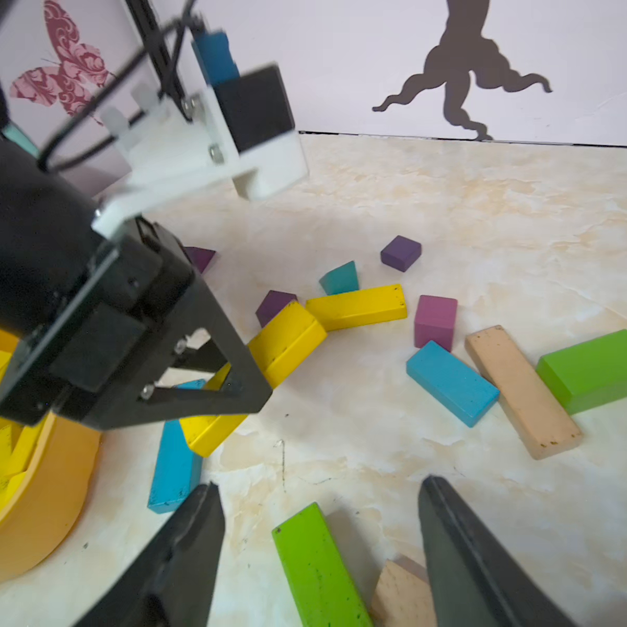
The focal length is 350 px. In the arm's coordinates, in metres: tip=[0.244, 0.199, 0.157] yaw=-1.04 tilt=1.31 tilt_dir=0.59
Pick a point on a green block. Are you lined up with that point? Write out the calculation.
Green block: at (315, 569)
Going straight down, the gripper lands at: (372, 605)
Error right in the picture ≈ -0.027 m
Error up in the picture ≈ 0.011 m
Picture right, in the arm's axes = (cos(yaw), sin(yaw)) = (cos(-1.04), sin(-1.04)) = (0.506, -0.862)
Picture up, in the arm's axes = (-sin(yaw), cos(yaw)) = (0.862, 0.506)
Move = error right · picture right + error up · picture up = -0.027 · (0.506, -0.862) + 0.011 · (0.862, 0.506) = (-0.004, 0.029) m
Target = tip + move = (0.244, 0.199) + (-0.004, 0.029) = (0.240, 0.228) m
Distance to move = √((-0.004)² + 0.029²) = 0.029 m
Lined up (within 0.02 m)? 0.029 ≥ 0.02, so no
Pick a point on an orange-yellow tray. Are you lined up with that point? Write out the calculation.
Orange-yellow tray: at (11, 538)
Going straight down, the gripper lands at: (372, 605)
Error right in the picture ≈ -0.203 m
Error up in the picture ≈ 0.027 m
Picture right, in the arm's axes = (cos(yaw), sin(yaw)) = (cos(-1.04), sin(-1.04)) = (0.506, -0.862)
Picture up, in the arm's axes = (-sin(yaw), cos(yaw)) = (0.862, 0.506)
Move = error right · picture right + error up · picture up = -0.203 · (0.506, -0.862) + 0.027 · (0.862, 0.506) = (-0.079, 0.189) m
Target = tip + move = (0.244, 0.199) + (-0.079, 0.189) = (0.165, 0.388) m
Distance to move = √((-0.079)² + 0.189²) = 0.205 m
Lined up (within 0.02 m)? 0.205 ≥ 0.02, so no
